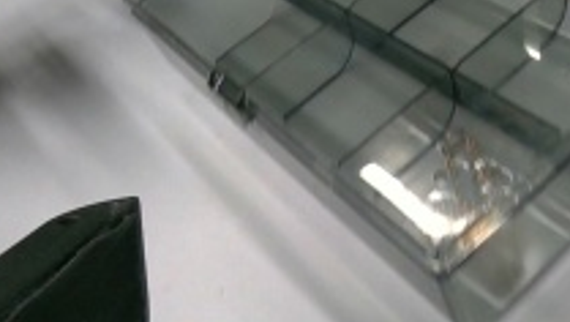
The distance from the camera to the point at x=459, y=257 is 13.3 centimetres.
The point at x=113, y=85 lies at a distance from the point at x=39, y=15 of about 10.7 centimetres.
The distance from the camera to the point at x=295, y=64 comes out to 25.9 centimetres.
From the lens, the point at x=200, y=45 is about 27.1 centimetres away.
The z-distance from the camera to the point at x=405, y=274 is 18.2 centimetres.
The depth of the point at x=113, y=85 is 30.3 centimetres.
